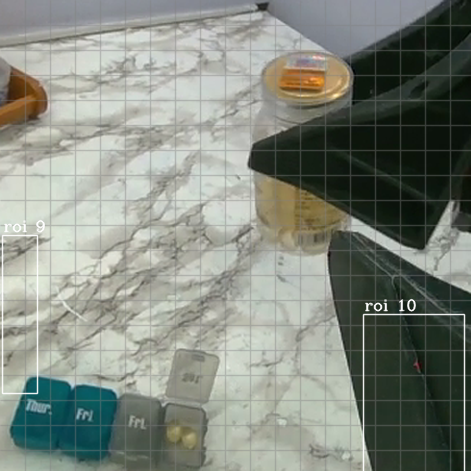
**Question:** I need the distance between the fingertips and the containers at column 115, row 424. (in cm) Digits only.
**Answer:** 23

